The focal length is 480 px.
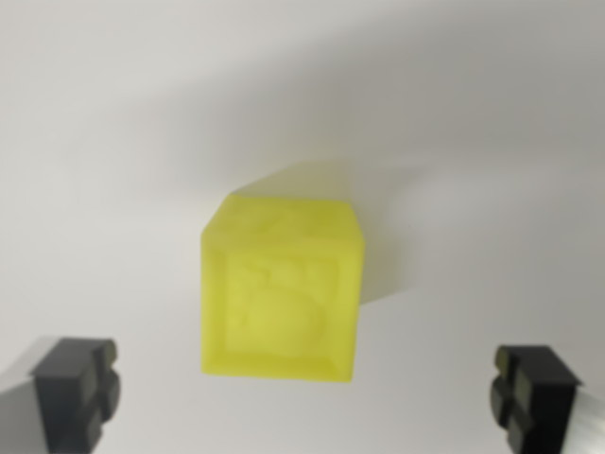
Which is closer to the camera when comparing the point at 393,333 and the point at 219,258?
the point at 219,258

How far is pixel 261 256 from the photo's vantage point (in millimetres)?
155

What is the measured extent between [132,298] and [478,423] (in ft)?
0.561

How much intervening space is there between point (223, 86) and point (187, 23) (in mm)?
28

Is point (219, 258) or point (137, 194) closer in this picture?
point (219, 258)

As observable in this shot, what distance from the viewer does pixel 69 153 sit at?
0.207 metres

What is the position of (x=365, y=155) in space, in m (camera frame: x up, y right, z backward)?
(0.031, 0.024, -0.203)

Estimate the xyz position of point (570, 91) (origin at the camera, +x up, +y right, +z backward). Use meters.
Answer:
(0.055, 0.105, -0.195)

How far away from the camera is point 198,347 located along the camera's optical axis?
0.223 metres

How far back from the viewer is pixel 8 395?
0.267ft

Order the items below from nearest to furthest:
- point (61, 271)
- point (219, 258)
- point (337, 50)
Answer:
point (219, 258) < point (337, 50) < point (61, 271)

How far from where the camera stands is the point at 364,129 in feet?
0.657

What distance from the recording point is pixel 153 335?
223mm

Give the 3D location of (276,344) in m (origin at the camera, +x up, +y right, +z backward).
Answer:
(-0.039, -0.011, -0.160)

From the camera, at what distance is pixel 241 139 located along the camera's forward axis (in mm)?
203

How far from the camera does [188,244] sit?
0.700 feet

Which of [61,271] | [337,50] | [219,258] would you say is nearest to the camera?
[219,258]

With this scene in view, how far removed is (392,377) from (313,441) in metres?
0.050

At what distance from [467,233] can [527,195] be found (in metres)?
0.029

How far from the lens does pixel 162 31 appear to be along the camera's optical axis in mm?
196

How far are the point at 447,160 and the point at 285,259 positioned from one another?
9.0 cm

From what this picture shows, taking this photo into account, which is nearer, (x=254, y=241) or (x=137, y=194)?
(x=254, y=241)

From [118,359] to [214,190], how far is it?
9.3 centimetres
